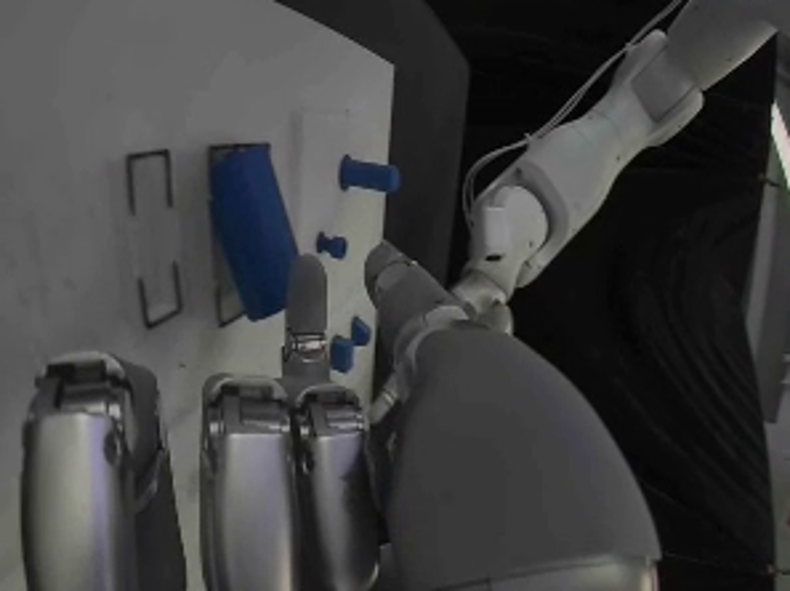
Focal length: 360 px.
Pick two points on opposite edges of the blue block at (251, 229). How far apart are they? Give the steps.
True size ~ 3.3 cm
Endpoints: (217, 239), (289, 219)
Size in the image = sqrt((289 - 217)**2 + (239 - 219)**2) = 75 px
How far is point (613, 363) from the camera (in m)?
0.896
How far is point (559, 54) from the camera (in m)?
1.015
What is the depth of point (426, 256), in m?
0.562
